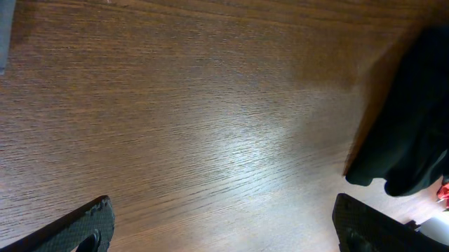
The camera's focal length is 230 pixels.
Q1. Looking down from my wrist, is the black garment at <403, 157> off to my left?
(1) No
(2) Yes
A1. 1

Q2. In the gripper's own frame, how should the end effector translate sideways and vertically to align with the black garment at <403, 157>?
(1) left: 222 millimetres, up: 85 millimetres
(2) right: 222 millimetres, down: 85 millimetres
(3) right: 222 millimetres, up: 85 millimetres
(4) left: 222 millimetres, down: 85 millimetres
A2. 2

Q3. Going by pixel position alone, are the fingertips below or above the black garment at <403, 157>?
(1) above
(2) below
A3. 2

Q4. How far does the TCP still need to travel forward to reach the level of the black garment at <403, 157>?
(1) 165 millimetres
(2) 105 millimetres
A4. 1

